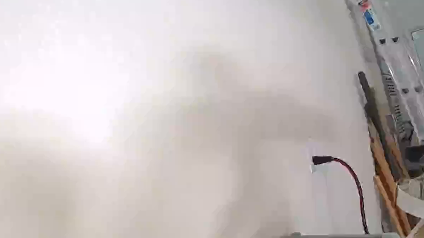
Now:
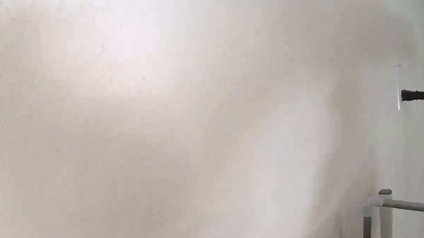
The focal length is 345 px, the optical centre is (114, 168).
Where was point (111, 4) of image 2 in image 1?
[73, 125]
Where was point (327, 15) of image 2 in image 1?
[225, 112]
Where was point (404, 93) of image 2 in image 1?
[315, 158]
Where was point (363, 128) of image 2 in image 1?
[268, 187]
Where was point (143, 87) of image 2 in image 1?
[93, 166]
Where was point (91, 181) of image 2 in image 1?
[65, 216]
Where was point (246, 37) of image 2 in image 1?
[157, 134]
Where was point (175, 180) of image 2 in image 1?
[114, 218]
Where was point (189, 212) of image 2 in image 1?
out of view
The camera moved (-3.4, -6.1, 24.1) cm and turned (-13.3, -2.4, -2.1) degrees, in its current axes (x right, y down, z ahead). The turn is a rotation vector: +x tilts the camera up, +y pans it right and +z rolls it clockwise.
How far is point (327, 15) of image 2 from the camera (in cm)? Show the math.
Match in image 1: (225, 112)
Lens distortion: too large to triangulate
Depth by eye ≈ 50.8 cm
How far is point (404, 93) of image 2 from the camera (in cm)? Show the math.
Match in image 1: (315, 158)
Lens distortion: too large to triangulate
Depth by eye ≈ 79.8 cm
